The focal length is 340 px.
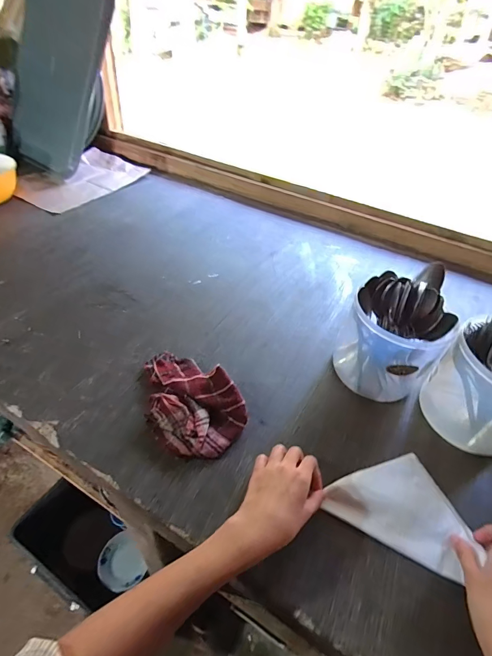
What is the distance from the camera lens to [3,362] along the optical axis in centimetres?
50.8

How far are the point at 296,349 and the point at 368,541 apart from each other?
0.289 meters

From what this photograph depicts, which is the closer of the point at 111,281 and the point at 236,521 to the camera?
the point at 236,521

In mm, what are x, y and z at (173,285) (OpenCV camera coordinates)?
(-147, -85, 683)

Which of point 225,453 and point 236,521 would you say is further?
point 225,453

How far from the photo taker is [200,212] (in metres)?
0.919

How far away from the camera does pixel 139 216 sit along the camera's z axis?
87.3 cm

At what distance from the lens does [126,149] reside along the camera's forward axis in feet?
3.657

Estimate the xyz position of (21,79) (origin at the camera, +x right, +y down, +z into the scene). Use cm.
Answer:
(-66.6, -73.9, 100.1)

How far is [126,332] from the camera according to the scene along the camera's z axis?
586 millimetres

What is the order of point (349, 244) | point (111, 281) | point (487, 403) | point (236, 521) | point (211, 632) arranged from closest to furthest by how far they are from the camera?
point (236, 521) → point (487, 403) → point (111, 281) → point (349, 244) → point (211, 632)

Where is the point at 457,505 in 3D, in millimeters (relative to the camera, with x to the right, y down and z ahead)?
(262, 220, 418)

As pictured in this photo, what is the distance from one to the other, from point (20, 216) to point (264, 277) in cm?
61.3

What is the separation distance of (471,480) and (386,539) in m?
0.154

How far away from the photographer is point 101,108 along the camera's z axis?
1.054m

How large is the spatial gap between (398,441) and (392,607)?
189 millimetres

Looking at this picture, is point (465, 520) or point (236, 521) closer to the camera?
point (236, 521)

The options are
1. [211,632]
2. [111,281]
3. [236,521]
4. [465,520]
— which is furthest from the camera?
[211,632]

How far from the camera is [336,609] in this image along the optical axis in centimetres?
33.6

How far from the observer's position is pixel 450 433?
48.1cm

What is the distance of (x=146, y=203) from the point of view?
0.928 meters

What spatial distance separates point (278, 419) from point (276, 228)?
569 millimetres

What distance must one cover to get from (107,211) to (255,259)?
42.3cm
